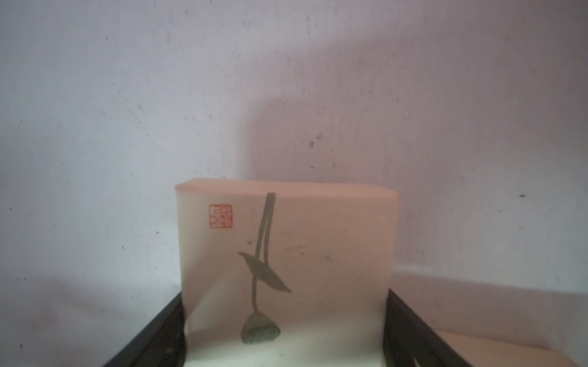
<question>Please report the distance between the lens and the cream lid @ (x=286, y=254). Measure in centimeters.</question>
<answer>7.2 cm</answer>
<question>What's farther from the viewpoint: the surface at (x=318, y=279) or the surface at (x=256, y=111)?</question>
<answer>the surface at (x=256, y=111)</answer>
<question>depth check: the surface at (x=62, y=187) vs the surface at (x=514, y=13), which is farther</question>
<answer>the surface at (x=62, y=187)</answer>
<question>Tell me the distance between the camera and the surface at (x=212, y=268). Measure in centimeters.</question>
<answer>7.2 cm</answer>
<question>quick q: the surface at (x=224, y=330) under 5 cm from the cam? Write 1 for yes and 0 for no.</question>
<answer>0</answer>
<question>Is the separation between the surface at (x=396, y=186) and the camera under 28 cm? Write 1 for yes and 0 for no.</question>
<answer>1</answer>
